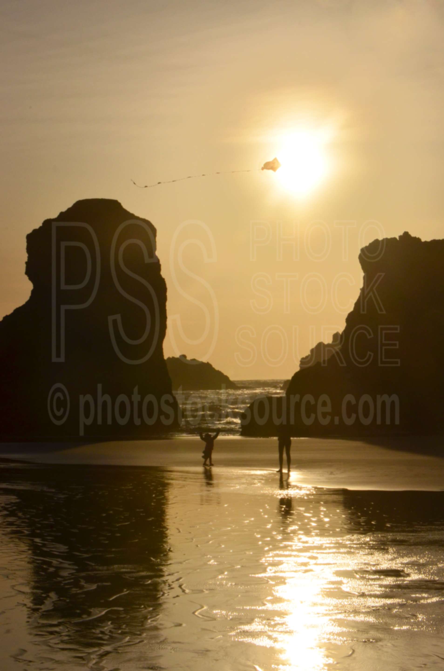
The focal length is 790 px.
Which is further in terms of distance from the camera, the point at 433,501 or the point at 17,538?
the point at 433,501

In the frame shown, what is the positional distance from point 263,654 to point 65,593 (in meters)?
2.94

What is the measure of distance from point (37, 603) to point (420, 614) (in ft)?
12.4

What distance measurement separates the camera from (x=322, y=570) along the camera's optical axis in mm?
9500

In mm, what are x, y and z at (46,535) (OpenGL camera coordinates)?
(-2740, -3135, -12344)

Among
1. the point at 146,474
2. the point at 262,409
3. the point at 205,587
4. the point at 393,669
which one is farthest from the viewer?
the point at 262,409

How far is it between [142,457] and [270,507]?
18607mm

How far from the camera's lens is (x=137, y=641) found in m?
6.60

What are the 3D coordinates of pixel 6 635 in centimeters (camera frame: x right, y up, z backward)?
(-185, -258, -677)

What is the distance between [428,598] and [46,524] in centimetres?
753

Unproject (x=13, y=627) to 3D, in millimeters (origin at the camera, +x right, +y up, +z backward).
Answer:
(-1865, -2609, -7059)

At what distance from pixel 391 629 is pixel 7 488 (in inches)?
587

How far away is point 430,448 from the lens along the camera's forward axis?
133 ft

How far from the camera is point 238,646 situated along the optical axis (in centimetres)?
648

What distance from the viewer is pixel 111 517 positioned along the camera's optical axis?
1460cm

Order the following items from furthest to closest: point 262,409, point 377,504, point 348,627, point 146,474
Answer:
point 262,409 → point 146,474 → point 377,504 → point 348,627

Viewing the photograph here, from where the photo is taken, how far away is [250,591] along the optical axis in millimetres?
8406

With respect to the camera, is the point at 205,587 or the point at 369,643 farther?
the point at 205,587

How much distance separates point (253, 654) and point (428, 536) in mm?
6695

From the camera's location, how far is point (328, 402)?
7219 centimetres

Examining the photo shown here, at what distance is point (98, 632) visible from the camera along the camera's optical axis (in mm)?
6867

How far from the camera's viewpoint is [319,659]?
20.2 feet

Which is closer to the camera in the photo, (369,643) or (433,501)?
(369,643)
